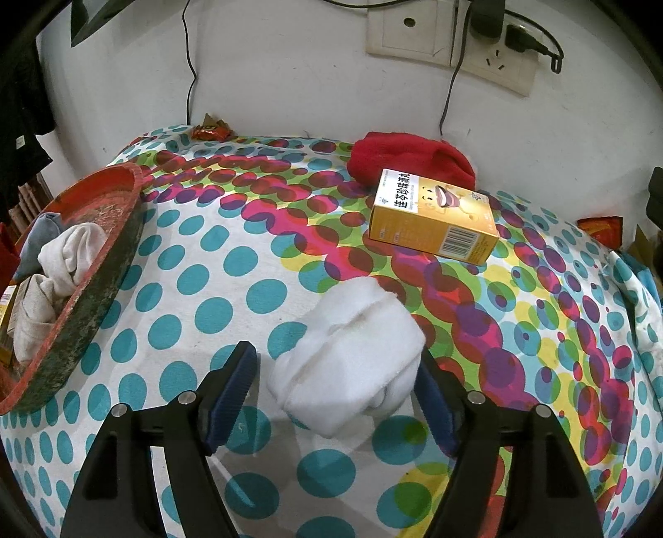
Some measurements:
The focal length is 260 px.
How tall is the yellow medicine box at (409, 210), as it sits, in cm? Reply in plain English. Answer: As it sits, the yellow medicine box at (409, 210) is 3.0 centimeters tall.
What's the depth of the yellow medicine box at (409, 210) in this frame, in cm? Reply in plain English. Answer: The distance between the lens and the yellow medicine box at (409, 210) is 14.3 centimeters.
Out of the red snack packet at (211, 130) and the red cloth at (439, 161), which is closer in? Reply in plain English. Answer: The red snack packet at (211, 130) and the red cloth at (439, 161) differ in depth, and the closer of them is the red cloth.
